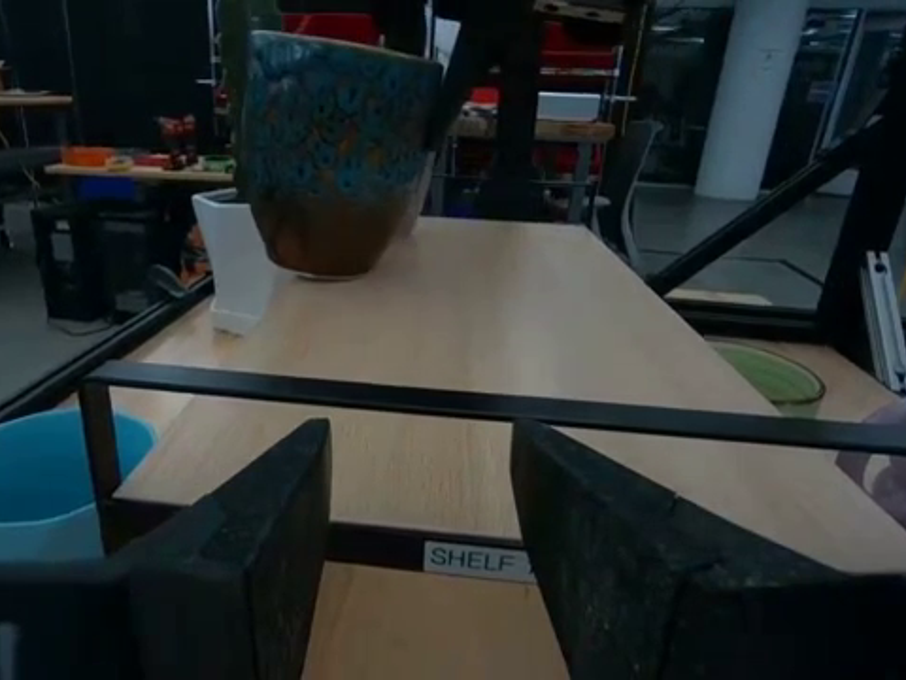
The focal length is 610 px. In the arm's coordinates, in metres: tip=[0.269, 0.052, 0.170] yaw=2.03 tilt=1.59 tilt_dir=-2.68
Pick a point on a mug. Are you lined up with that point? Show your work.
Mug: pixel (335, 153)
Going straight down, the gripper lands at: (419, 616)
Gap right in the picture ≈ -0.032 m
Gap up in the picture ≈ 0.209 m
Picture right, in the arm's axes = (cos(yaw), sin(yaw)) = (cos(2.03), sin(2.03)) = (-0.443, 0.896)
Picture up, in the arm's axes = (-sin(yaw), cos(yaw)) = (-0.896, -0.443)
Move = gap right × picture right + gap up × picture up = -0.032 × (-0.443, 0.896) + 0.209 × (-0.896, -0.443) = (-0.173, -0.121) m
Target = tip + move = (0.269, 0.052) + (-0.173, -0.121) = (0.096, -0.069) m
Distance to move = √((-0.173)² + (-0.121)²) = 0.211 m
Lined up (within 0.02 m)? 0.211 ≥ 0.02, so no
